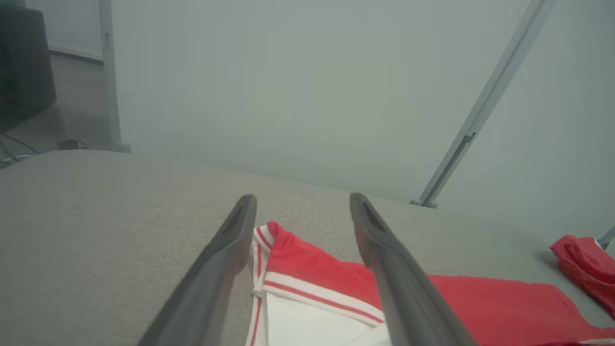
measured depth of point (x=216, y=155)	66.4 centimetres
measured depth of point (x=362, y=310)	19.5 centimetres
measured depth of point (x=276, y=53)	55.4 centimetres
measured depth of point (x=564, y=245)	39.5 centimetres
